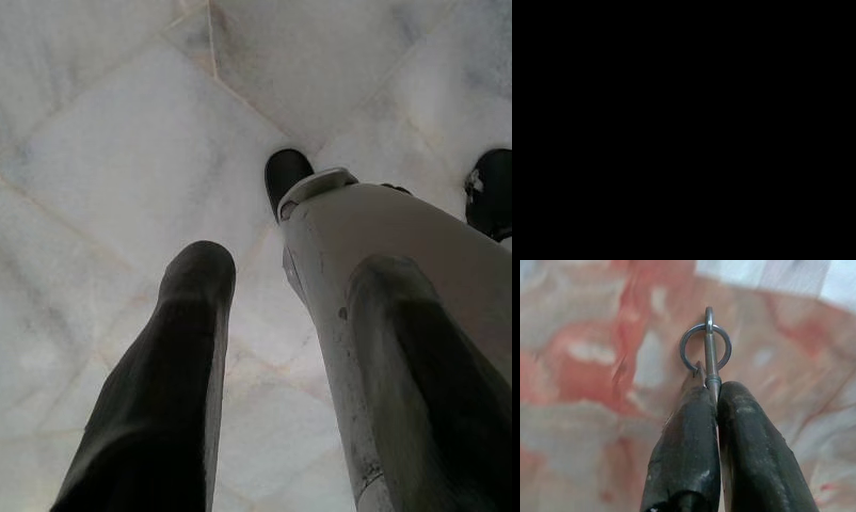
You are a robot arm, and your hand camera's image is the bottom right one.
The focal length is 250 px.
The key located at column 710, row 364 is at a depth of 118mm.
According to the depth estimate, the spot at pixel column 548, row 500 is 174mm from the camera.
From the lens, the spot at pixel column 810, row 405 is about 164mm away.
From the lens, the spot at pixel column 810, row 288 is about 122mm away.
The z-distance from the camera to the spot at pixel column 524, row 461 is 153mm.
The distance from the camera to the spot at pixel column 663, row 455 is 61mm.
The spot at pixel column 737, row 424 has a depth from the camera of 67mm.
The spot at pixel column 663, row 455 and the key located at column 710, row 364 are 65mm apart.
